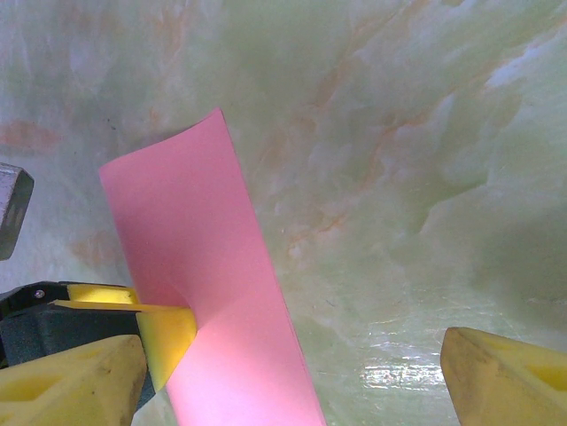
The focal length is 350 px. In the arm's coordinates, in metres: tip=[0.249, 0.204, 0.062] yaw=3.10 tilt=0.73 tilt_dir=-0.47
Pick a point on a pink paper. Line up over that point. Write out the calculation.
Pink paper: pixel (190, 232)
Going straight down, the gripper lands at: (375, 291)
Gap right in the image ~ -0.110 m
Gap up in the image ~ 0.011 m
Image right, in the arm's axes = (cos(yaw), sin(yaw)) = (cos(3.10), sin(3.10)) = (-0.999, 0.042)
Image up, in the arm's axes = (-sin(yaw), cos(yaw)) = (-0.042, -0.999)
Move = gap right * image right + gap up * image up = -0.110 * (-0.999, 0.042) + 0.011 * (-0.042, -0.999) = (0.109, -0.016) m
Target = tip + move = (0.249, 0.204) + (0.109, -0.016) = (0.358, 0.188) m
Length of the move = sqrt(0.109**2 + (-0.016)**2) = 0.110 m
Lined up before moving (within 0.02 m)? 0.110 >= 0.02, so no
